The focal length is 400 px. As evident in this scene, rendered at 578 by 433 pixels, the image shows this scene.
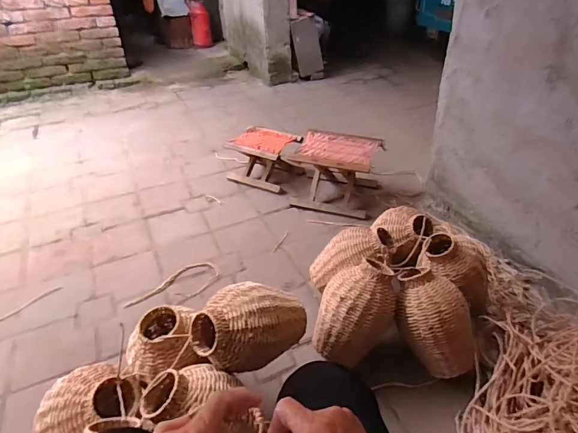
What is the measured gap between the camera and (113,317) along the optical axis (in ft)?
4.008

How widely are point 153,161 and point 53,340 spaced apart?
42.71 inches

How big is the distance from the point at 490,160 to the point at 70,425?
135.7 cm

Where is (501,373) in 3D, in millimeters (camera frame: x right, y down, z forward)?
(507, 373, 924)

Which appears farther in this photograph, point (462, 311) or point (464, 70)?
point (464, 70)

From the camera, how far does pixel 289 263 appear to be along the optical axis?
143.2cm

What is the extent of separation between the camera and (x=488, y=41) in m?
1.157

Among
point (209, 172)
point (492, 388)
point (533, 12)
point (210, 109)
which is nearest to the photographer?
point (492, 388)

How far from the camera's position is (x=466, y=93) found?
1.287 m

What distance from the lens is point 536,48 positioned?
1.038 meters

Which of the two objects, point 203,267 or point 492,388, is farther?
point 203,267

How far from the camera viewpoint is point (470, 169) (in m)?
1.439

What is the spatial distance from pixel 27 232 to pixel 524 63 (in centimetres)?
179.6

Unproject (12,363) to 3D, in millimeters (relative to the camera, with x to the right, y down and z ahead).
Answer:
(-712, 381, 1114)

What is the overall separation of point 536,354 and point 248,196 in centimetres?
120.7

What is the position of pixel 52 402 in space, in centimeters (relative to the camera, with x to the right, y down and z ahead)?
(-41.9, 33.3, 76.3)

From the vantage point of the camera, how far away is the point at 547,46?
101.0 cm

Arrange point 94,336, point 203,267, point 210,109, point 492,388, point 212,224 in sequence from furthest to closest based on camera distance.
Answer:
point 210,109, point 212,224, point 203,267, point 94,336, point 492,388

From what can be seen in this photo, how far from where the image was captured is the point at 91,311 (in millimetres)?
1264

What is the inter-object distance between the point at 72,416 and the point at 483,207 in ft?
4.389

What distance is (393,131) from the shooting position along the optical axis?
2.143 metres

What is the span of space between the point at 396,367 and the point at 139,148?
1.726 metres
